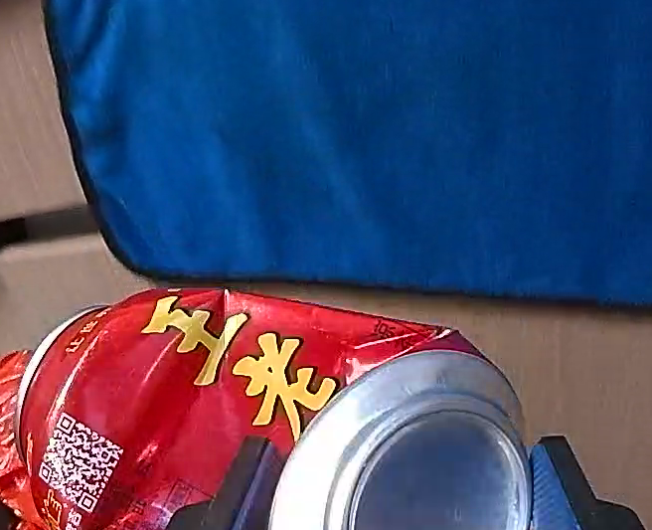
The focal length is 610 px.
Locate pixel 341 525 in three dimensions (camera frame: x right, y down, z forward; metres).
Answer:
(0.002, 0.037, 0.082)

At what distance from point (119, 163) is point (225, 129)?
6.4 centimetres

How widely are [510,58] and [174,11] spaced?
0.146m

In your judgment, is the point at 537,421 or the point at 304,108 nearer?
the point at 304,108

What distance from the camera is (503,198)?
0.832ft

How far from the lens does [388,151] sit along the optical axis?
25.8cm

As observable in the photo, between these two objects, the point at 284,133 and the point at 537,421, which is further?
the point at 537,421

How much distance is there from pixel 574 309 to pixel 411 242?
0.087m

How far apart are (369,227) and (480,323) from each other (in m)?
0.077

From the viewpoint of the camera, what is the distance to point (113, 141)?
0.963ft

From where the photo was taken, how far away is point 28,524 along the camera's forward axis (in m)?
0.158

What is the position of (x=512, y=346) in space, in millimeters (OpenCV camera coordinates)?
(96, 42, 303)

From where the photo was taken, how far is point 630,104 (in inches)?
8.40

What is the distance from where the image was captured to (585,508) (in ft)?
0.278

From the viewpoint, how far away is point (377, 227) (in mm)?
282

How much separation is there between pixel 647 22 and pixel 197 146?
0.204 metres

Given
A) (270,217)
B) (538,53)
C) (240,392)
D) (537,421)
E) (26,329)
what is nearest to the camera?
(240,392)

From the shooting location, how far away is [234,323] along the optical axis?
0.135m

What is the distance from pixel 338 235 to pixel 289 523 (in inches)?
8.40

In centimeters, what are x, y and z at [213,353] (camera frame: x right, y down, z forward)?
(-2.5, 1.9, 13.2)

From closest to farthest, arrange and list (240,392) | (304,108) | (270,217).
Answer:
(240,392), (304,108), (270,217)

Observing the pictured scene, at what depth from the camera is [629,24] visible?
0.196 metres

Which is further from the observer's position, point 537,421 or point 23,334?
point 23,334
